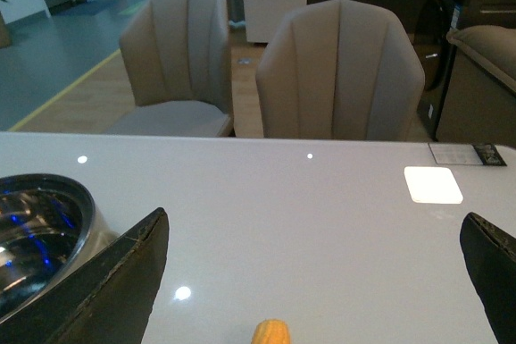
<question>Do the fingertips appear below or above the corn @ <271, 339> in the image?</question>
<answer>In the image, the fingertips are above the corn @ <271, 339>.</answer>
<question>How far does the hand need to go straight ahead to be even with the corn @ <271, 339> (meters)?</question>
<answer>0.141 m ahead.</answer>
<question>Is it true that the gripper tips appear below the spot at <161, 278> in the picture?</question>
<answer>No.</answer>
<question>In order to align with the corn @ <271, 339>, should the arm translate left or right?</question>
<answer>Left, that's it.</answer>
